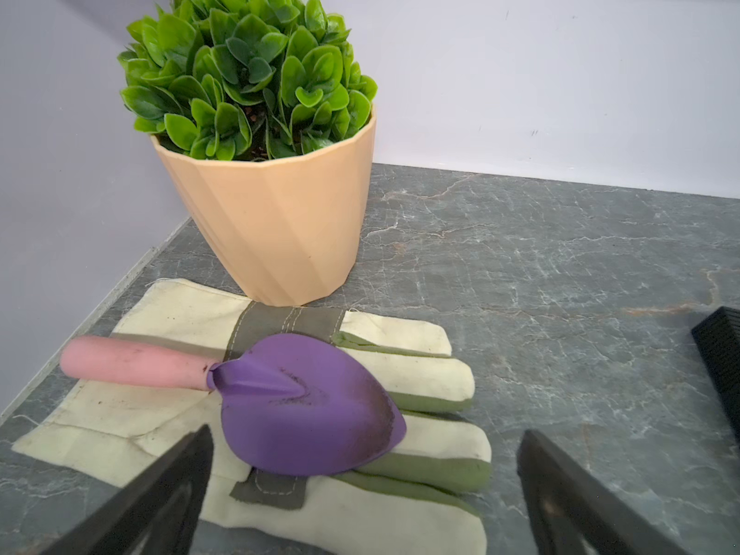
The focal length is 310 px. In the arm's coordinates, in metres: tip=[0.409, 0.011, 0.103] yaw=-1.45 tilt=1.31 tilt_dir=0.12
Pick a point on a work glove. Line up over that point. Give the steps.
Work glove: pixel (387, 507)
Spot straight below the gripper: (354, 524)
Offset right in the image ≈ 0.016 m
Offset up in the image ≈ 0.006 m
Image right, in the arm's axes = (cos(yaw), sin(yaw)) = (cos(-1.45), sin(-1.45)) = (0.121, -0.993)
Image up, in the arm's axes = (-sin(yaw), cos(yaw)) = (0.993, 0.121)
Move = offset right * image right + offset up * image up = 0.016 * (0.121, -0.993) + 0.006 * (0.993, 0.121) = (0.008, -0.015) m
Target = tip + move = (0.409, 0.011) + (0.008, -0.015) = (0.417, -0.004) m
Length of the move = sqrt(0.008^2 + (-0.015)^2) = 0.017 m
Lined up to begin with (within 0.02 m)? 0.017 < 0.02, so yes
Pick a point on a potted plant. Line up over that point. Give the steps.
Potted plant: pixel (248, 93)
Spot straight below the gripper: (354, 524)
Offset right in the image ≈ -0.055 m
Offset up in the image ≈ 0.146 m
Image right, in the arm's axes = (cos(yaw), sin(yaw)) = (cos(-1.45), sin(-1.45)) = (0.121, -0.993)
Image up, in the arm's axes = (-sin(yaw), cos(yaw)) = (0.993, 0.121)
Move = offset right * image right + offset up * image up = -0.055 * (0.121, -0.993) + 0.146 * (0.993, 0.121) = (0.138, 0.072) m
Target = tip + move = (0.409, 0.011) + (0.138, 0.072) = (0.547, 0.083) m
Length of the move = sqrt(0.138^2 + 0.072^2) = 0.156 m
Lined up to begin with (within 0.02 m)? 0.156 >= 0.02, so no
